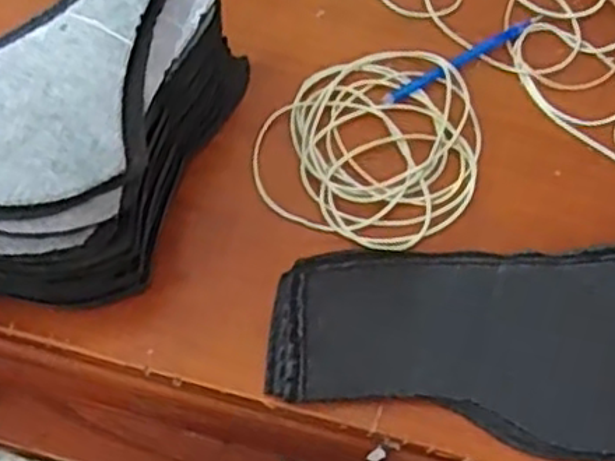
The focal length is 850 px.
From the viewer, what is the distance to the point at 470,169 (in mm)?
422

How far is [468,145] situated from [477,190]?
2.5 centimetres

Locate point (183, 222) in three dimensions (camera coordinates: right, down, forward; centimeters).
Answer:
(-5.9, -0.4, 41.1)

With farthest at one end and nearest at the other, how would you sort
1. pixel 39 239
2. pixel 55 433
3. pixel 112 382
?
pixel 55 433, pixel 112 382, pixel 39 239

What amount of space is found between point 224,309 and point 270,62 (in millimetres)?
141

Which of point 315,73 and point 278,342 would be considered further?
point 315,73

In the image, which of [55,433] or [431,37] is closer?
[431,37]

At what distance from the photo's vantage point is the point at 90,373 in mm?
385

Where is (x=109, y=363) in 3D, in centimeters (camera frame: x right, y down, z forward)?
(-8.8, 5.9, 38.0)

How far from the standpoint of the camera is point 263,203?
41.4 cm

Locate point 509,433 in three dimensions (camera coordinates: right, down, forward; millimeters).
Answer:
(86, 87, 358)

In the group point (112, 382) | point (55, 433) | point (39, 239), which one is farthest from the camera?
point (55, 433)

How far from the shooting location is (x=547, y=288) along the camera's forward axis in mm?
384

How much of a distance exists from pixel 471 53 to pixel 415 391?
0.195 m

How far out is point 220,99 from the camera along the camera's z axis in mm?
439

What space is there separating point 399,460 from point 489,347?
0.064m

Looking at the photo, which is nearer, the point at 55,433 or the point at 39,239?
the point at 39,239

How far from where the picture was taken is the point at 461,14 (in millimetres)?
471

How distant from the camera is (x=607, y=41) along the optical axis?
0.461 meters

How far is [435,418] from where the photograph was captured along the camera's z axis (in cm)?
36.5

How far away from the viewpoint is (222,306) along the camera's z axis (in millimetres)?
390

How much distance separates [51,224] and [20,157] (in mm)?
29
